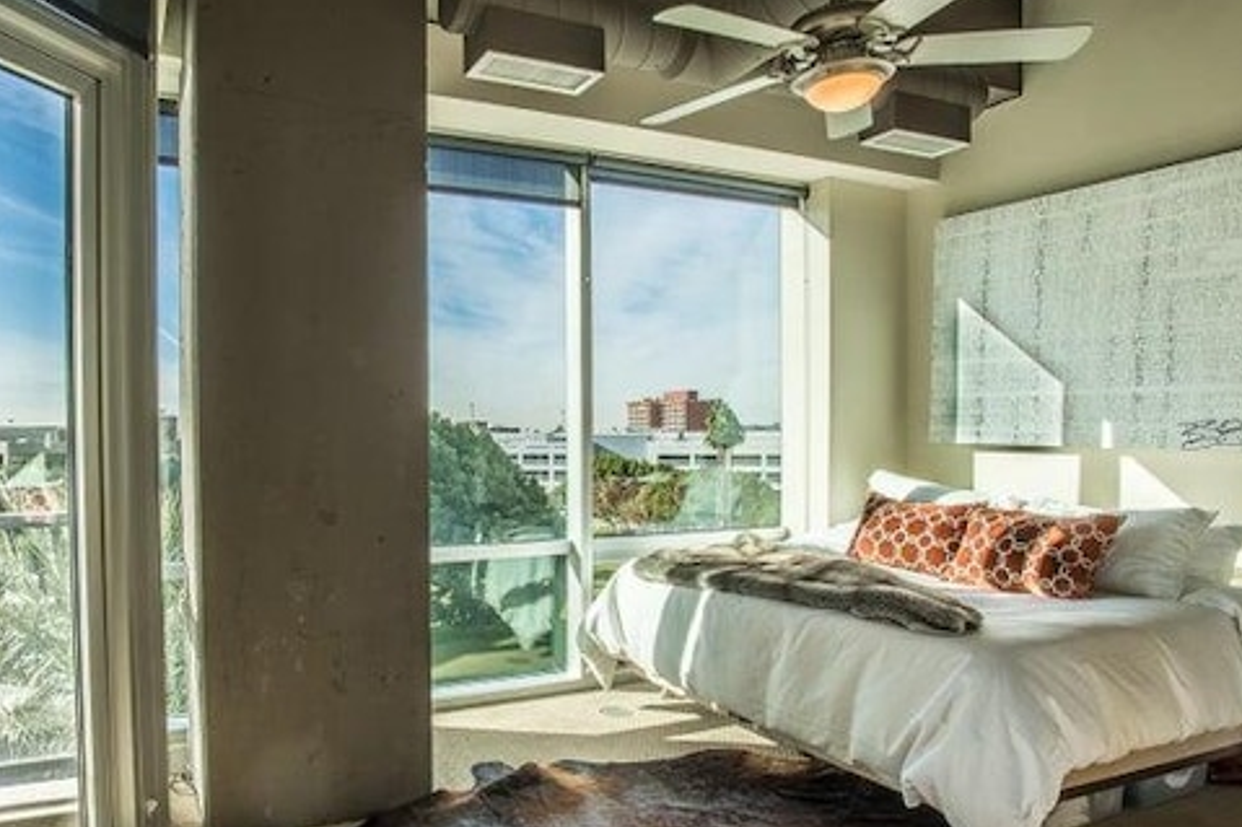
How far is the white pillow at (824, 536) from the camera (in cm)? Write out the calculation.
Opposite edges: (788, 540), (858, 520)
True span ≈ 34.2 cm
Span in the image = √((858 − 788)² + (540 − 520)²) = 73 px
Focal length ≈ 970 px
Depth = focal length × true span / span in the image = 970 × 34.2 / 73 = 454.4 cm
